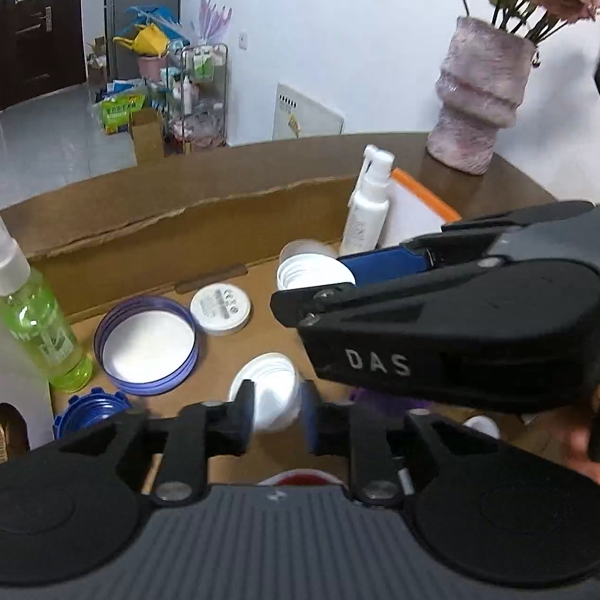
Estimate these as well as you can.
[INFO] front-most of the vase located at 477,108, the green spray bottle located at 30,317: green spray bottle
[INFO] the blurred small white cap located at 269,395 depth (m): 0.152
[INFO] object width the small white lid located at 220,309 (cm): 4.0
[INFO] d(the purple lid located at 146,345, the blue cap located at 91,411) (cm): 5.8
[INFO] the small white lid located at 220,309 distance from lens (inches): 9.2
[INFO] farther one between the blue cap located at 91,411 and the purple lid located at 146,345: purple lid
